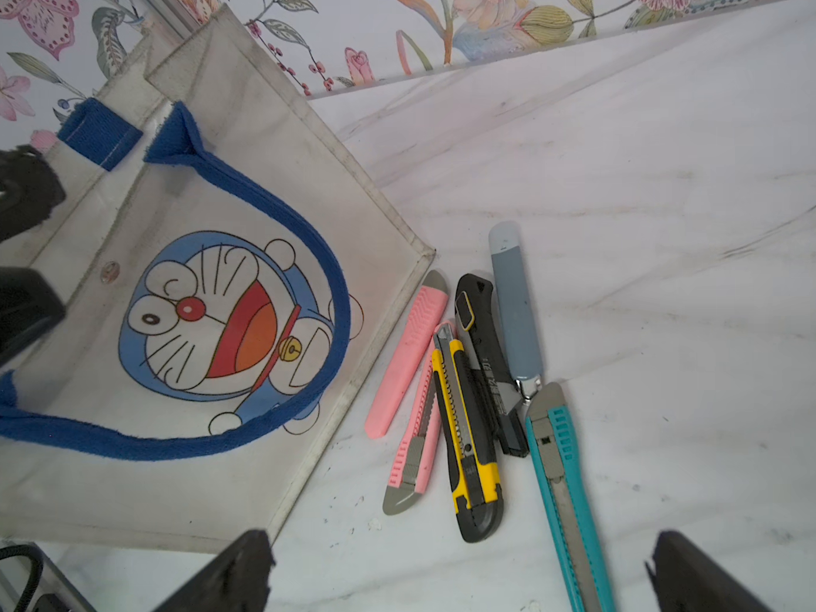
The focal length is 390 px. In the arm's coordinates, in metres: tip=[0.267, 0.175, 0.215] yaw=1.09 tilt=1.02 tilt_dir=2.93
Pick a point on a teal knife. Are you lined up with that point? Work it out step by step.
Teal knife: at (552, 437)
Going straight down, the gripper lands at: (578, 564)
Offset right in the picture ≈ -0.008 m
Offset up in the picture ≈ 0.076 m
Picture right, in the arm's axes = (cos(yaw), sin(yaw)) = (cos(1.09), sin(1.09)) = (0.462, 0.887)
Picture up, in the arm's axes = (-sin(yaw), cos(yaw)) = (-0.887, 0.462)
Move = offset right × picture right + offset up × picture up = -0.008 × (0.462, 0.887) + 0.076 × (-0.887, 0.462) = (-0.071, 0.028) m
New position = tip + move = (0.267, 0.175) + (-0.071, 0.028) = (0.196, 0.203) m
Length of the move = √((-0.071)² + 0.028²) = 0.076 m
Lined up (within 0.02 m)? 0.076 ≥ 0.02, so no
